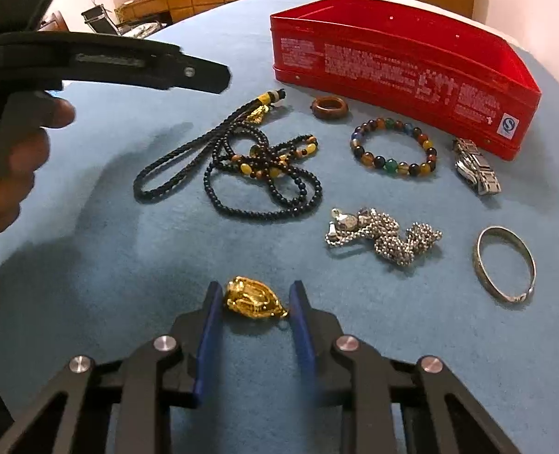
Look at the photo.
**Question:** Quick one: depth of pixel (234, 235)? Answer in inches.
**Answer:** 5.7 in

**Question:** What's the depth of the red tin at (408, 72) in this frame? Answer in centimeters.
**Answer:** 18.2 cm

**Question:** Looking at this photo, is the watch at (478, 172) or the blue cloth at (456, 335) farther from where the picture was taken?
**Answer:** the watch

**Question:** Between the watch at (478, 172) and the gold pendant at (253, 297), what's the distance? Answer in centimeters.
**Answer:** 16.5 cm

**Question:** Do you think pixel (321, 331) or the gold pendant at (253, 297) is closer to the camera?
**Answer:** pixel (321, 331)

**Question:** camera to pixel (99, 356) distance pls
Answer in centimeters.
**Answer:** 10.6 cm

